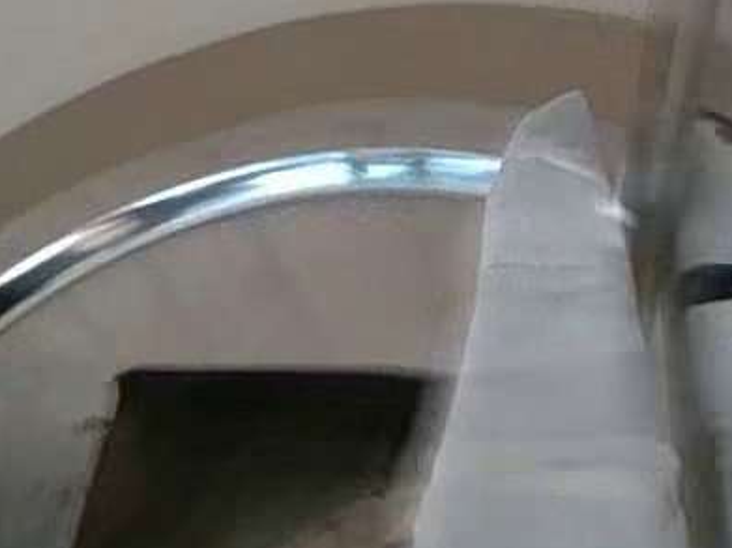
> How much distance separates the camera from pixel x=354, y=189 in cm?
24.8
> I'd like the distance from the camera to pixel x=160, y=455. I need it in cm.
23.3
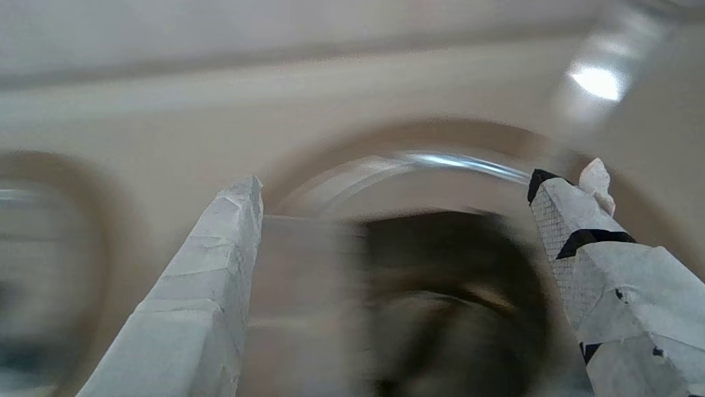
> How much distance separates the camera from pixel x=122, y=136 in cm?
38.6
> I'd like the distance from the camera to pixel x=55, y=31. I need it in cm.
36.1
